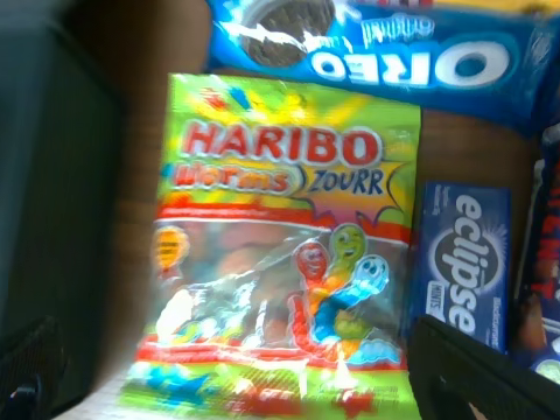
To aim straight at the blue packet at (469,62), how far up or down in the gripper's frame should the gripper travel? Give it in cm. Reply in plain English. Go 6.1 centimetres up.
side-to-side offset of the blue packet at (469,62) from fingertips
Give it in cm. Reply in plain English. That's 11.1 centimetres to the right.
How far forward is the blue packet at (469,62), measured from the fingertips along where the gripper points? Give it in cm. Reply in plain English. About 11.5 centimetres.
